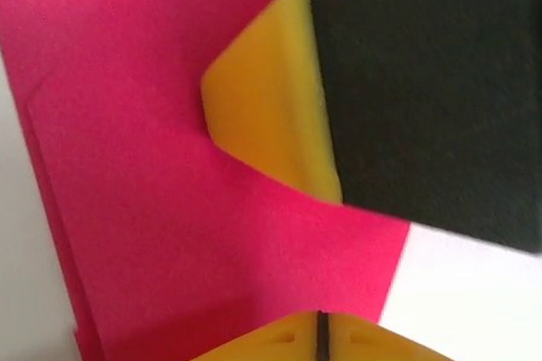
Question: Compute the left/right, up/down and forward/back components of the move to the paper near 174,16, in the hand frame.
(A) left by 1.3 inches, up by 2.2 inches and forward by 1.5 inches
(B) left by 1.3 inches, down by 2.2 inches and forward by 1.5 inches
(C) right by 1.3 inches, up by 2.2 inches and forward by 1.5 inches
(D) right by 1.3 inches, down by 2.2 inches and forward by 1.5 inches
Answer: (A)

